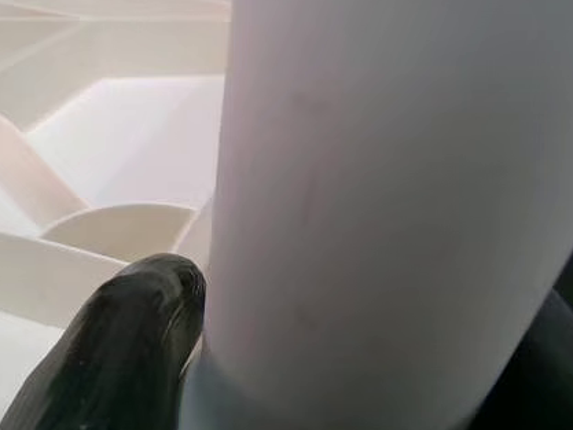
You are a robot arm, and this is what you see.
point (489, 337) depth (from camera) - 6 centimetres
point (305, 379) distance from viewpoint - 6 centimetres
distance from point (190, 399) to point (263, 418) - 1 centimetre
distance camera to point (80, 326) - 7 centimetres
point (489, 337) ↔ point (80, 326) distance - 5 centimetres
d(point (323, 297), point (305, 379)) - 1 centimetre
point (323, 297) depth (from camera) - 5 centimetres
